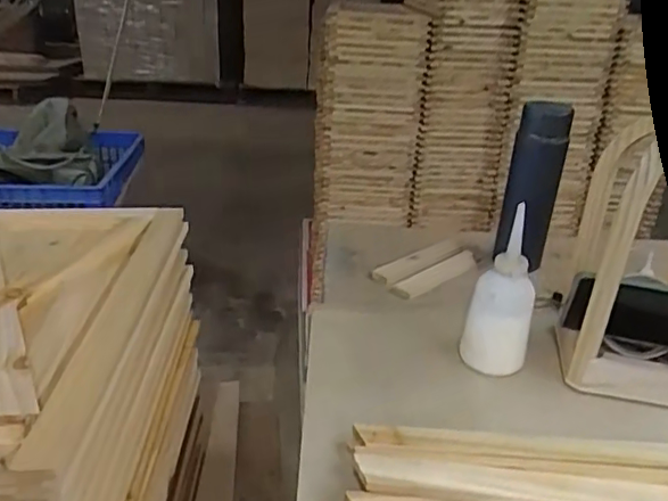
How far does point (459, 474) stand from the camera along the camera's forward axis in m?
0.474

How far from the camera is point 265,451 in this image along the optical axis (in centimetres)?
87.3

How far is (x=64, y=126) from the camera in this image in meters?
2.141

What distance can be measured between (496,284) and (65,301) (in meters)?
0.374

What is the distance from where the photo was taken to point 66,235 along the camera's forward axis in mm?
628

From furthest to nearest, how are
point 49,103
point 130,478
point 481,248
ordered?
point 49,103 > point 481,248 > point 130,478

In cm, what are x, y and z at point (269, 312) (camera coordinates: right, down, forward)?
(-20.7, 19.8, 203.3)

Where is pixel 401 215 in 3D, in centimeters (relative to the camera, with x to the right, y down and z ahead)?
(17.1, -8.8, 162.4)

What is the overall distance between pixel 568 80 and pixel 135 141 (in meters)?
1.298

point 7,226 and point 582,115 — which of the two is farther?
point 582,115

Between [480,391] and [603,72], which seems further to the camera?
[603,72]

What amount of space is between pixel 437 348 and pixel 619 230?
0.218 meters

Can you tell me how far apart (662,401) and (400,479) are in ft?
0.931

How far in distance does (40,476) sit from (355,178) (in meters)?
1.267

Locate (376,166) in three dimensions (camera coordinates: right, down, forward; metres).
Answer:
(0.102, -0.203, 1.543)

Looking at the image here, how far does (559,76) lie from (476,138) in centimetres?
22.4

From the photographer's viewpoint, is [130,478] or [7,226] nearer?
[130,478]

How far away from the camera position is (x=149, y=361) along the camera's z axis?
53.7 cm

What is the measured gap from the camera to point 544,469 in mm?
480

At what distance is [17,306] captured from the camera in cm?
49.8

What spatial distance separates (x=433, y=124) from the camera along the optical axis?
148.9 cm

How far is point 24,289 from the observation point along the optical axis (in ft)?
1.667

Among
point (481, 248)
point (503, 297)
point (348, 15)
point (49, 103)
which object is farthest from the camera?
point (49, 103)
